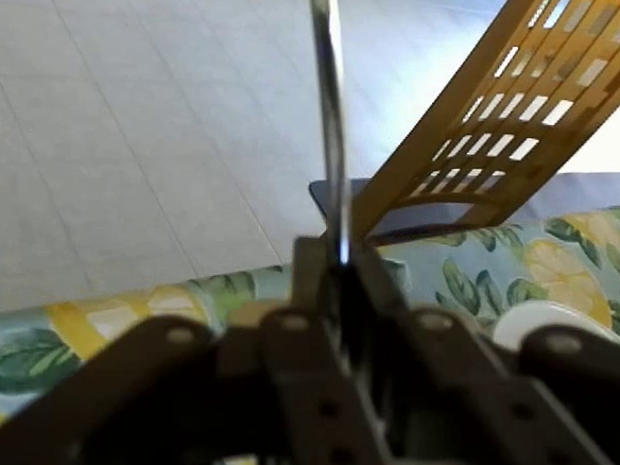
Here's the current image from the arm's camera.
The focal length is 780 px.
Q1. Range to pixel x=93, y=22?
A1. 174cm

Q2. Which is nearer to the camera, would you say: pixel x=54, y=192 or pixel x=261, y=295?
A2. pixel x=261, y=295

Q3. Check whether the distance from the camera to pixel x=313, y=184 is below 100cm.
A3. no

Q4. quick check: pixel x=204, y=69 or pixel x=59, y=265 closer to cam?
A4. pixel x=59, y=265

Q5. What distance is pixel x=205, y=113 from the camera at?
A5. 177cm

